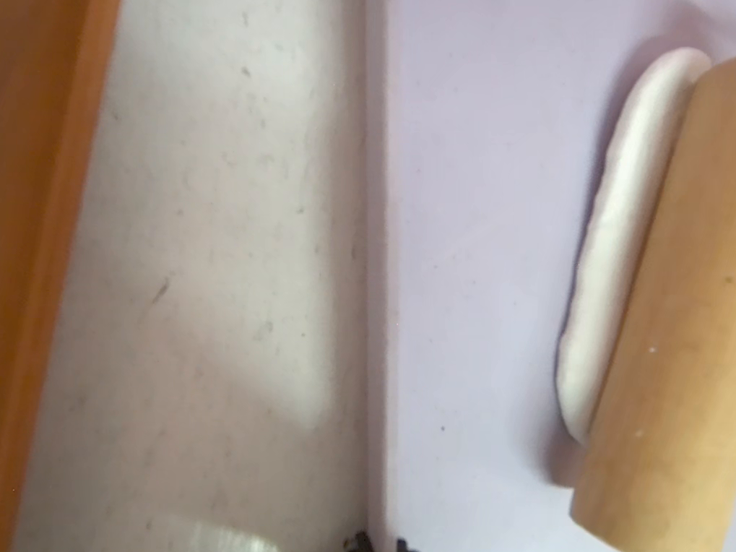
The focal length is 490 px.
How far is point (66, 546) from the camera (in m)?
0.073
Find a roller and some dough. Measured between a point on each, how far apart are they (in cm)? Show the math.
Roller: at (690, 454), depth ≈ 10.5 cm
Dough: at (652, 111), depth ≈ 11.8 cm
Difference in the image plane ≈ 7.4 cm
Depth difference = 11.8 − 10.5 = 1.3 cm
Total distance = √(difference in the image plane² + depth difference²) = √(7.4² + 1.3²) = 7.5 cm
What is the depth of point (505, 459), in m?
0.112
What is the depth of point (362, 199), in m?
0.087
